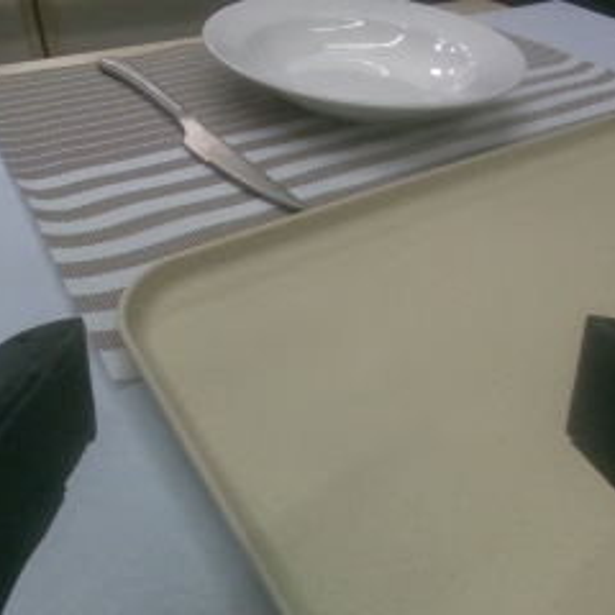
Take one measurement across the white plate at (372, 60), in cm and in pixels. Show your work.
Physical size ≈ 19.6 cm
Edges: (221, 60), (524, 60)
Apparent size = 524 - 221 = 303 px
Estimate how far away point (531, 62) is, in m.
0.444
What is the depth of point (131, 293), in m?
0.210
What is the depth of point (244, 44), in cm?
37.2
